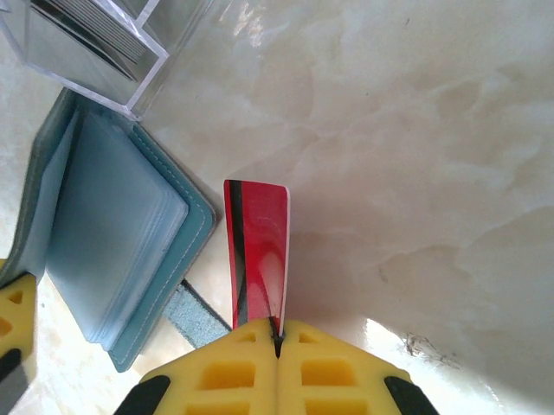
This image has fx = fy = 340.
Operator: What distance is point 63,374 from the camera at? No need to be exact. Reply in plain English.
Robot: Looks like 9 inches.
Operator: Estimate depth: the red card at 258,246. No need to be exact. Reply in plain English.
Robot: Roughly 4 inches.
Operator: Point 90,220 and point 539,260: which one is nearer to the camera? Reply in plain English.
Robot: point 539,260
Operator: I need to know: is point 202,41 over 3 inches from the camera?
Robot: yes
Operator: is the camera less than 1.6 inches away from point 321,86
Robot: no
